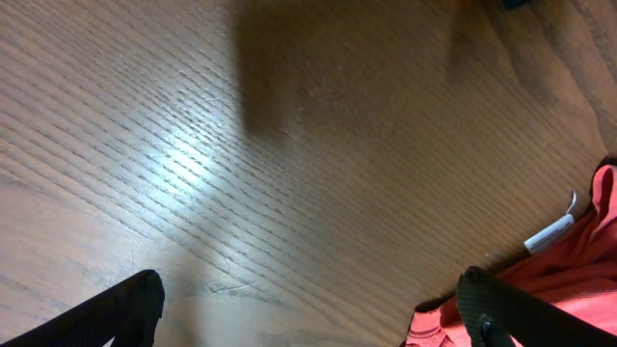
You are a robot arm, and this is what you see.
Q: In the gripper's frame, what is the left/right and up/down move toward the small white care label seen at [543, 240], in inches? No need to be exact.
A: Right: 6 in and down: 2 in.
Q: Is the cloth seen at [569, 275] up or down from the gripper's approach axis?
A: Down.
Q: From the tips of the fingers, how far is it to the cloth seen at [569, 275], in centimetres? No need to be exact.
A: 20 cm.
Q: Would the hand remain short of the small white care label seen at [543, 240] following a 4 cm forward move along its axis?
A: Yep.
